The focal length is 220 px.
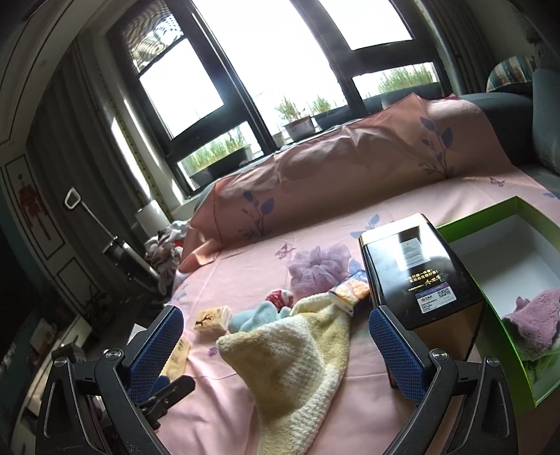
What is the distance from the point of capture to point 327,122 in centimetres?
123.8

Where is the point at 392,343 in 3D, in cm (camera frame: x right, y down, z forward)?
(5.1, 5.1, 8.1)

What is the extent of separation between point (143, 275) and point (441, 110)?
173.7 cm

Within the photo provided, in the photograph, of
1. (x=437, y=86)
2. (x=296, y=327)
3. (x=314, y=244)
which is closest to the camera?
(x=296, y=327)

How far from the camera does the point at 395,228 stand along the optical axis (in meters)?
0.23

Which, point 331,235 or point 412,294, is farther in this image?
point 331,235

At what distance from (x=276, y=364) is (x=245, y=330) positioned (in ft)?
0.21

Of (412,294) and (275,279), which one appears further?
(275,279)

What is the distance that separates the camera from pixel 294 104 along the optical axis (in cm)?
121.7

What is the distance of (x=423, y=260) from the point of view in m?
0.17

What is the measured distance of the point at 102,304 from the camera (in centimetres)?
166.2

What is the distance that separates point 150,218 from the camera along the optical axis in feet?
3.73

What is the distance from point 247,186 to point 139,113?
1.20m

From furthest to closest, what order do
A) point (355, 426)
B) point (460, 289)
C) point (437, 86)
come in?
point (437, 86)
point (355, 426)
point (460, 289)

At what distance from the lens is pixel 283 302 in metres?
0.36

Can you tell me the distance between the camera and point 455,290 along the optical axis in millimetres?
125

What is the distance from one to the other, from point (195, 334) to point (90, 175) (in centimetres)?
166.0

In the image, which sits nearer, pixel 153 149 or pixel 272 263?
pixel 272 263

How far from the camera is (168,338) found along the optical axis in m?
0.08

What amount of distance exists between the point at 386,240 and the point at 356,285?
4.43 inches

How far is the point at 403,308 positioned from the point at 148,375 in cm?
16.7

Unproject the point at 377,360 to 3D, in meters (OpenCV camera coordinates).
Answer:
(0.121, 0.161, 0.220)

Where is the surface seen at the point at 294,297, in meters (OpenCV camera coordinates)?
(0.027, 0.128, 0.397)
